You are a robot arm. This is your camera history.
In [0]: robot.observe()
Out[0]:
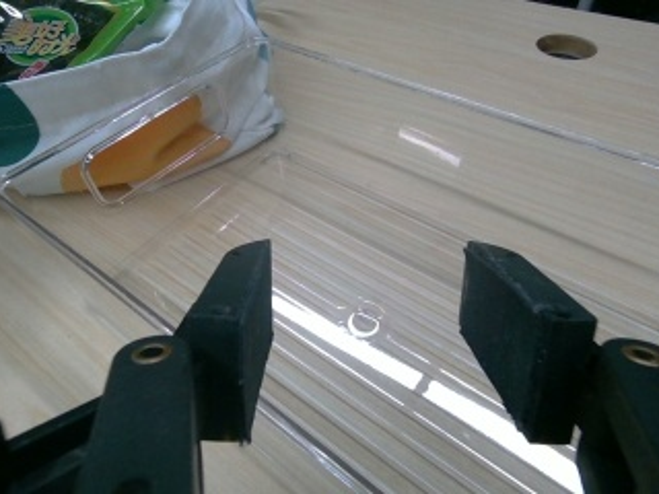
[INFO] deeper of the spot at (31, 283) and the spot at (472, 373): The spot at (31, 283)
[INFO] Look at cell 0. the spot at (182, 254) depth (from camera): 250 millimeters
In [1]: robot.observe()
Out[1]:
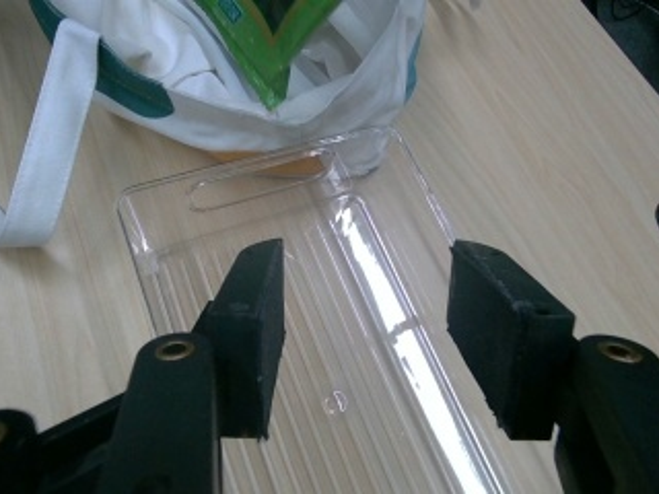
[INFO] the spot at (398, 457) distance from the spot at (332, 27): 311 millimeters
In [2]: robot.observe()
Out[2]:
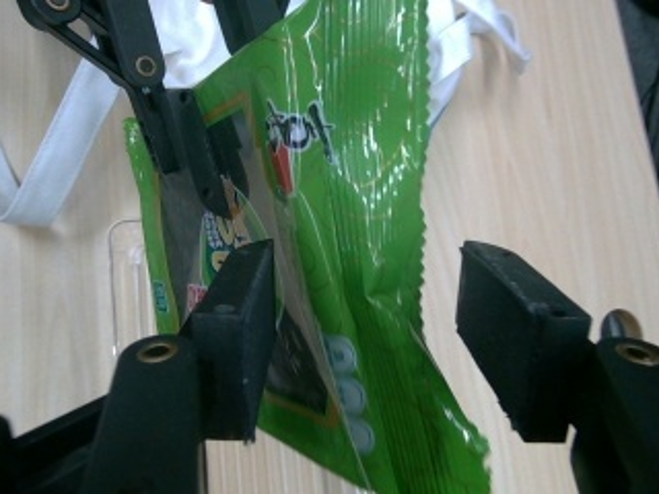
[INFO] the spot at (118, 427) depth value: 53 millimeters
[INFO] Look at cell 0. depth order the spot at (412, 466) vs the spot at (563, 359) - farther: The spot at (412, 466)
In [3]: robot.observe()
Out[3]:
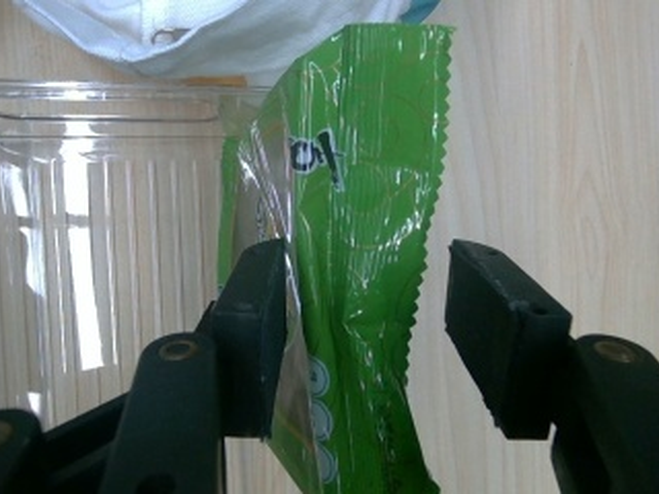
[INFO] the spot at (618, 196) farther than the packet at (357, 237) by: 183 millimeters
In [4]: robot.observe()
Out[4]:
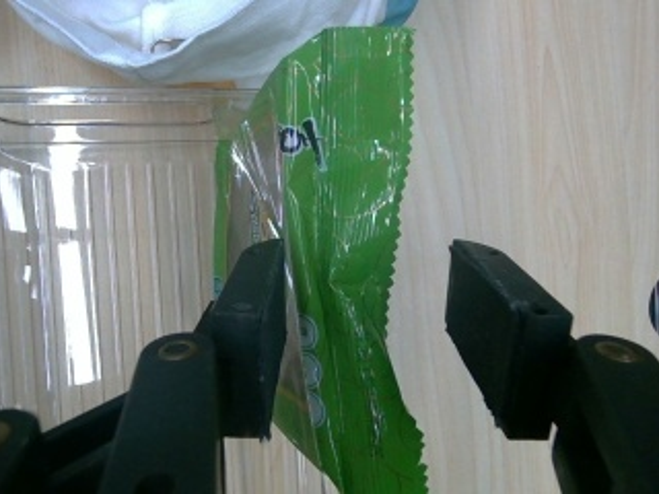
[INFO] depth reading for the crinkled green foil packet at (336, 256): 103 millimeters
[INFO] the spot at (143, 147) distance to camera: 230 millimeters
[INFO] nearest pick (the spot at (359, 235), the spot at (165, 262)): The spot at (359, 235)
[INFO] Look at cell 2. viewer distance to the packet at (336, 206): 96 millimeters
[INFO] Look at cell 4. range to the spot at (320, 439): 111 millimeters
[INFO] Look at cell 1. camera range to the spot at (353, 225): 316 millimeters
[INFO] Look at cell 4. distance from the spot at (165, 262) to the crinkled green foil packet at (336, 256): 156 millimeters
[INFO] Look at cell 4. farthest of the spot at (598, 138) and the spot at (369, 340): The spot at (598, 138)
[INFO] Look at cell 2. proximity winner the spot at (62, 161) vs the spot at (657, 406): The spot at (657, 406)
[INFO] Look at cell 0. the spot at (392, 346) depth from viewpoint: 206 millimeters
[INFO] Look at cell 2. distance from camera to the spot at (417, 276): 97 millimeters
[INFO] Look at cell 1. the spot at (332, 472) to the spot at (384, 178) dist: 202 millimeters
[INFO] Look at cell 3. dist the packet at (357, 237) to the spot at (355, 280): 7 millimeters
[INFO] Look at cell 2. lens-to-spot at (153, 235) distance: 178 millimeters
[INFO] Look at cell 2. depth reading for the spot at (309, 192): 97 millimeters
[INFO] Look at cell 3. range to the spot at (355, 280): 78 millimeters
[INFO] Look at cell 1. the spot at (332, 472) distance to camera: 252 millimeters
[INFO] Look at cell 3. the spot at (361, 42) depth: 84 millimeters
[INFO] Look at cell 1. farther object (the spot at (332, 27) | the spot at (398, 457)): The spot at (332, 27)
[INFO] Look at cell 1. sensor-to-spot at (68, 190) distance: 290 millimeters
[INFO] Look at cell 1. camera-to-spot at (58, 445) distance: 63 millimeters
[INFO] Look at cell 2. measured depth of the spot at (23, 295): 288 millimeters
